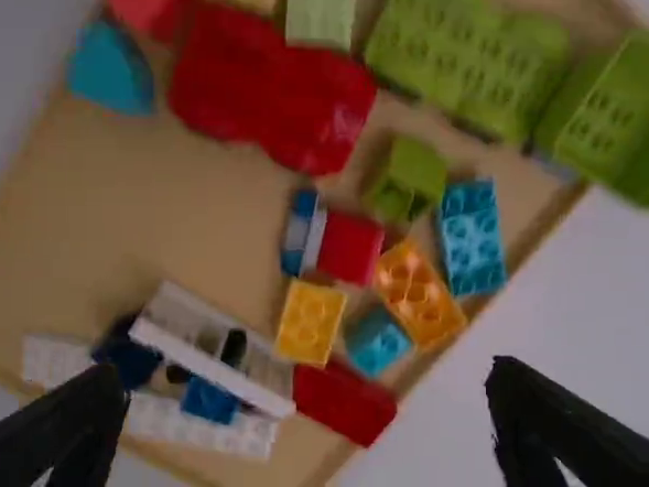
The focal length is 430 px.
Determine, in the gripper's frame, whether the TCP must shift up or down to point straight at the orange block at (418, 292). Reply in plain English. Go down.
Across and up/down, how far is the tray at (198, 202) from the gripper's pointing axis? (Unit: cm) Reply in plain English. In gripper coordinates, pointing the fingers straight at the tray at (198, 202) calls for a shift of 6.2 cm left and 2.3 cm down.
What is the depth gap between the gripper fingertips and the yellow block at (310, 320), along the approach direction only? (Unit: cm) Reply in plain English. I'd say 12.6 cm.
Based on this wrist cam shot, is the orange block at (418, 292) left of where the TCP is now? no
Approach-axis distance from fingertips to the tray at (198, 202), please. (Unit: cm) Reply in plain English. 15.8 cm forward.
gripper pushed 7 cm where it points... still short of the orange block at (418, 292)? yes
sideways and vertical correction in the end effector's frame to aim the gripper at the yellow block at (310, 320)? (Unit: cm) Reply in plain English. It's 0.2 cm right and 8.2 cm down in the gripper's frame.
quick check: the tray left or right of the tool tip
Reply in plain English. Hmm, left.
